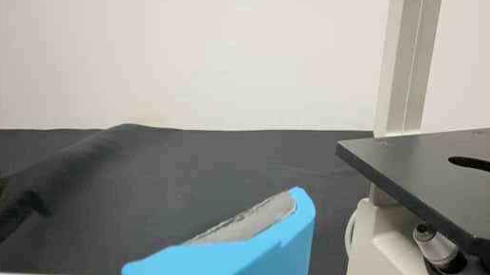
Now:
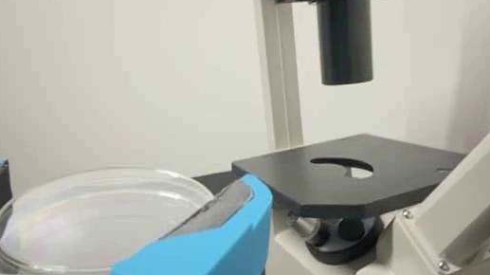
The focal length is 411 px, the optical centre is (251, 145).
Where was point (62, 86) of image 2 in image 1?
[130, 14]
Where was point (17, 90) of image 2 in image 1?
[84, 12]
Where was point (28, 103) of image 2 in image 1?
[94, 28]
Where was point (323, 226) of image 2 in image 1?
[461, 250]
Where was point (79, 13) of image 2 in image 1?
out of view
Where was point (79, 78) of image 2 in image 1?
[149, 7]
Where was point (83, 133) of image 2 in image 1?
[146, 68]
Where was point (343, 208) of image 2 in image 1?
out of view
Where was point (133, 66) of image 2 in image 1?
[207, 2]
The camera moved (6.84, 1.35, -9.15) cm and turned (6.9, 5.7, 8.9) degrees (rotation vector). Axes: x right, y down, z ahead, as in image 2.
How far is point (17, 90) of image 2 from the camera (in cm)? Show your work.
In image 1: (84, 12)
Lens distortion: small
Without the rotation = (84, 12) rotated by (-6.9, -5.7, -8.9) degrees = (24, 90)
Parallax in x = 24 − 17 = 7 px, too small to triangulate
Estimated depth ≈ 113.7 cm
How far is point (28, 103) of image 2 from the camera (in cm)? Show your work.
In image 1: (94, 28)
Lens distortion: small
Without the rotation = (94, 28) rotated by (-6.9, -5.7, -8.9) degrees = (37, 105)
Parallax in x = 37 − 28 = 9 px, too small to triangulate
Estimated depth ≈ 114.5 cm
